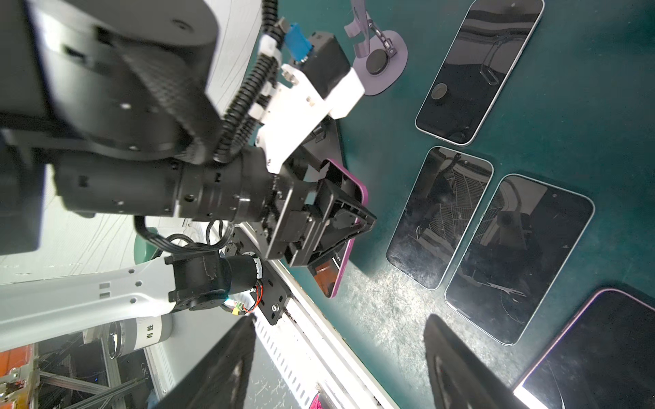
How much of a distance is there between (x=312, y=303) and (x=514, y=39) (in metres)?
0.404

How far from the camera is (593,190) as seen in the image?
19.9 cm

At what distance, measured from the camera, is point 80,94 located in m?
0.082

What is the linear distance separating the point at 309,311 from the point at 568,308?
30.4 cm

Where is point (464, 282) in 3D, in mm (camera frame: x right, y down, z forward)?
(132, 84, 242)

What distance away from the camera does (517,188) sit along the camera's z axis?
22.4cm

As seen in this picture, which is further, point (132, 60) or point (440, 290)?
point (440, 290)

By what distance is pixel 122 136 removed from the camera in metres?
0.095

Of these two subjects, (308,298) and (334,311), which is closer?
(334,311)

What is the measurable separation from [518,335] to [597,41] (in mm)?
262

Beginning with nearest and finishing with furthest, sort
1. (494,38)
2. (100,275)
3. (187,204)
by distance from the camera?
(187,204), (494,38), (100,275)

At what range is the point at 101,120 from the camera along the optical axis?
8.9 centimetres

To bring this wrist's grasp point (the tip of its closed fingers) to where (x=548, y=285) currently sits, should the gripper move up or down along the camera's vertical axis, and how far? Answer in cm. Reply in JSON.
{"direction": "down", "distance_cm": 2.4}

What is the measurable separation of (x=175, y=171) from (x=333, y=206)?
0.100 m

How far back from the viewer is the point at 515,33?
0.236 m

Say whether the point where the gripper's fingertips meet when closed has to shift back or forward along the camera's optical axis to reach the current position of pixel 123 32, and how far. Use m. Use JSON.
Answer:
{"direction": "back", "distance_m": 0.024}

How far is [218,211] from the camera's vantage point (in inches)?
5.99

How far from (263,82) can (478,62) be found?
245 millimetres

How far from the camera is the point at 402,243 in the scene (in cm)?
28.3

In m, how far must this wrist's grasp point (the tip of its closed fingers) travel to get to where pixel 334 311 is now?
0.265

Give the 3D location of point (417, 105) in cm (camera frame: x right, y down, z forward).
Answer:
(10.1, -11.1, 29.5)

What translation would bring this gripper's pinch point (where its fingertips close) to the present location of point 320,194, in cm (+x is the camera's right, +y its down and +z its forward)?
(-1.2, -5.2, 7.2)

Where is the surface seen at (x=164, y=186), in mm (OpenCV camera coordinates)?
(-99, -5, 130)

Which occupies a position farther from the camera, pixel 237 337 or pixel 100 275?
pixel 100 275

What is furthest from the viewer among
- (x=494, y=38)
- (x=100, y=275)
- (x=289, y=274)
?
(x=289, y=274)

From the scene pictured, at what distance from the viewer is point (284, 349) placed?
383 mm

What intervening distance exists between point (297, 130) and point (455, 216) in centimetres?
19.2
